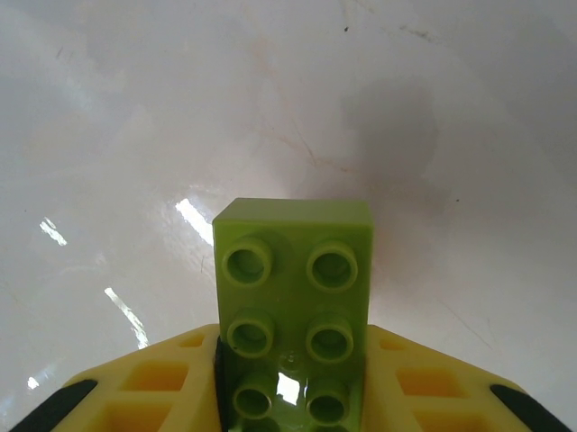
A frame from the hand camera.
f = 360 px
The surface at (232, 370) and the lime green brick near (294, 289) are 2.4 cm apart.
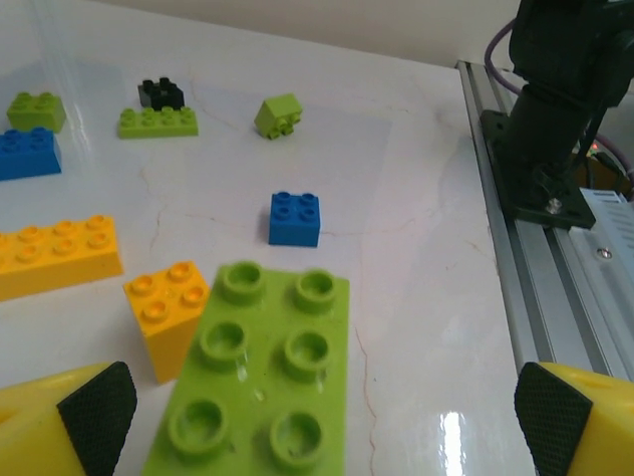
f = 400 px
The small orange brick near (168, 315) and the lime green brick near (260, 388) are 10.1 cm apart.
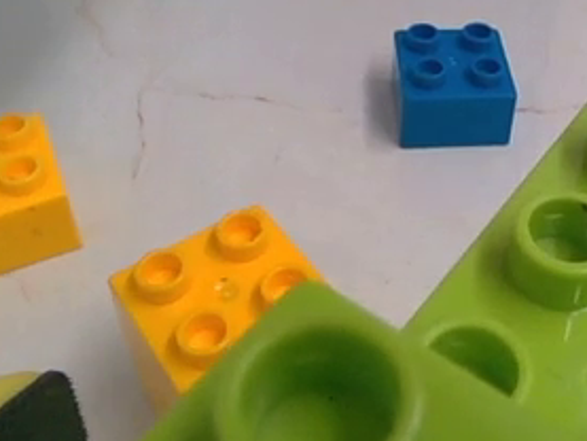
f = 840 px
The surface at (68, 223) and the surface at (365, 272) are 7.1 cm apart.
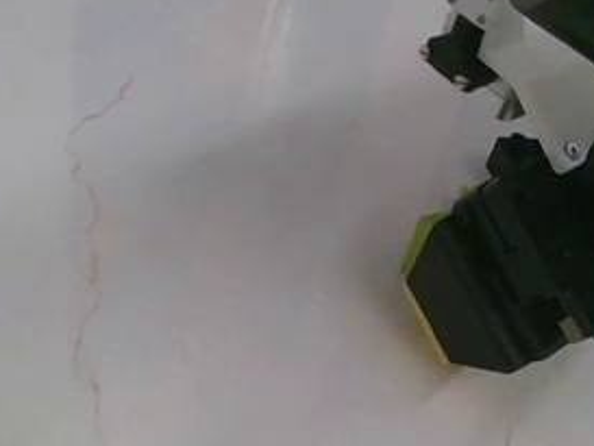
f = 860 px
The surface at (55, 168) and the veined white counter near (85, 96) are 5.8 cm apart.
